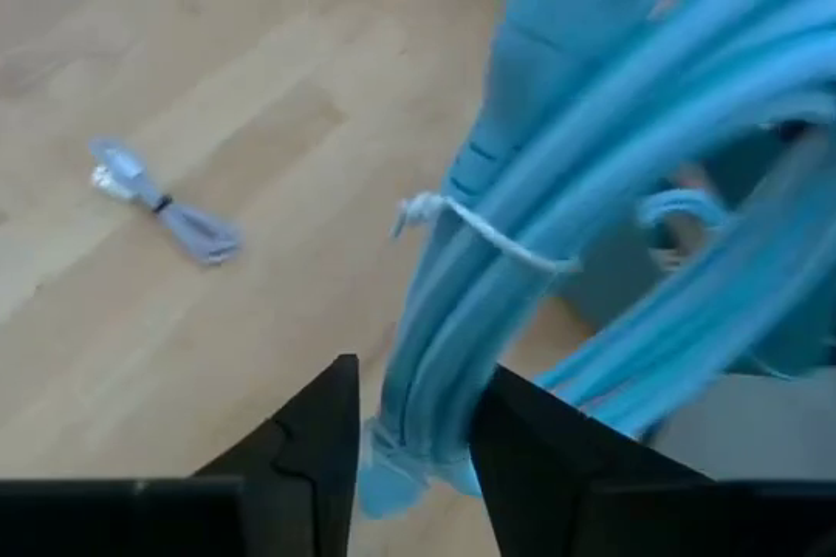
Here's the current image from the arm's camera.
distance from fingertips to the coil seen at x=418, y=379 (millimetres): 18
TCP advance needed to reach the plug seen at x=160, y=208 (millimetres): 242
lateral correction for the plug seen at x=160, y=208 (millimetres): left: 149
